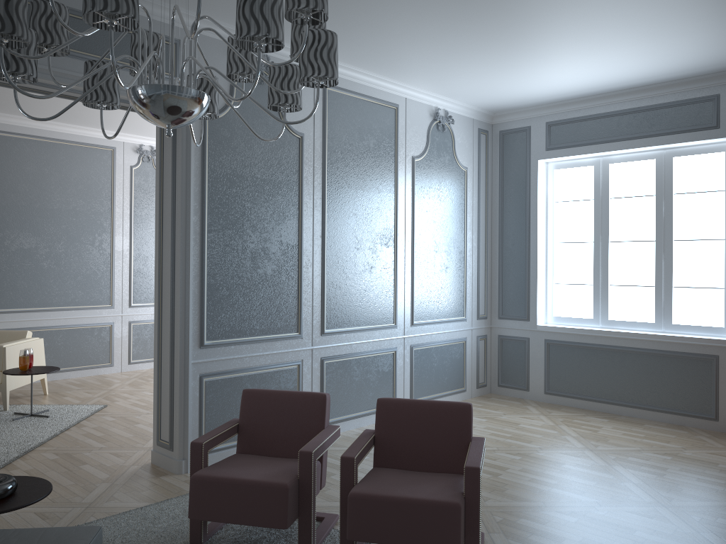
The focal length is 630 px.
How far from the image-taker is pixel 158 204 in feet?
12.9

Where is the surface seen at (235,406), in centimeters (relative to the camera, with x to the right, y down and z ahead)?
(-81, 93, 403)

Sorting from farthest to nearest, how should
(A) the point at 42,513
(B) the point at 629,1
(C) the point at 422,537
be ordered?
(B) the point at 629,1 > (A) the point at 42,513 > (C) the point at 422,537

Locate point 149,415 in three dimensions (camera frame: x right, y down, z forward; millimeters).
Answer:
(-1761, 1277, 5196)

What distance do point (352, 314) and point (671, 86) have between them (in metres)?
3.15

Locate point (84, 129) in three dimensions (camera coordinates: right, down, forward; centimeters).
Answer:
(-306, -144, 691)

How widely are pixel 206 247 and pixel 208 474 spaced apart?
1580 millimetres

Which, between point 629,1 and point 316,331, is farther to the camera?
point 316,331

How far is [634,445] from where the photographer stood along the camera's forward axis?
444 cm

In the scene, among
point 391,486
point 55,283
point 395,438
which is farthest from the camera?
point 55,283

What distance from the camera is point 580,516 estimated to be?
3.17 metres

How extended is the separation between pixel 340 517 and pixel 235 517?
434mm

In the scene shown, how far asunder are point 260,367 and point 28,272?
146 inches

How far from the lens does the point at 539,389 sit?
5.84m

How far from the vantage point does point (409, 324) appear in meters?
5.29

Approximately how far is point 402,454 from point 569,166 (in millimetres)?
3859

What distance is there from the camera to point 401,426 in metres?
2.91

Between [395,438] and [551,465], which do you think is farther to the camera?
[551,465]

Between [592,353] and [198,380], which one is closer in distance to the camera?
[198,380]

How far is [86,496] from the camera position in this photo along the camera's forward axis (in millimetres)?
3374

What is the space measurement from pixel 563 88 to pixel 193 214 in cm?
327

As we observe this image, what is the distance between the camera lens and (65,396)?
5.92m

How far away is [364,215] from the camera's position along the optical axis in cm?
489
